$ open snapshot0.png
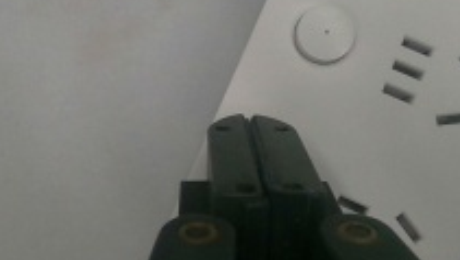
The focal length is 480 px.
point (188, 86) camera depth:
149 mm
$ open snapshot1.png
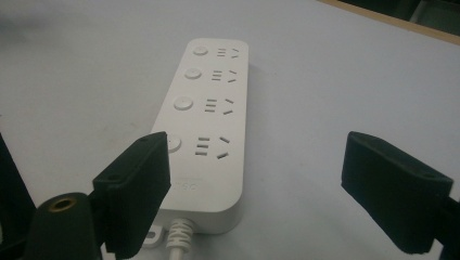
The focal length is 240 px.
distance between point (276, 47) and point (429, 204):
294 mm
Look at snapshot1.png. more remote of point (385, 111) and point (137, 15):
point (137, 15)
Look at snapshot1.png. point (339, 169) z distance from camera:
188 mm
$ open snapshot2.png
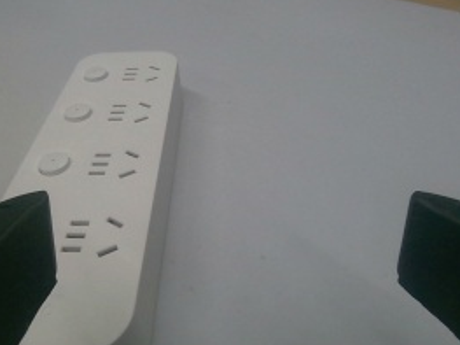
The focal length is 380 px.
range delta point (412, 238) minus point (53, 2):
-324 mm
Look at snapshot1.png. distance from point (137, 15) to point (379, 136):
388 mm
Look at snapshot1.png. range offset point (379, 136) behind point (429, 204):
150 mm
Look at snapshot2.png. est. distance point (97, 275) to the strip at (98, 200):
37 mm
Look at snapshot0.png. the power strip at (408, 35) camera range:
121 mm
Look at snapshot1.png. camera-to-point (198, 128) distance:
171 mm
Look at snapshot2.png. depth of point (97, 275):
129 mm
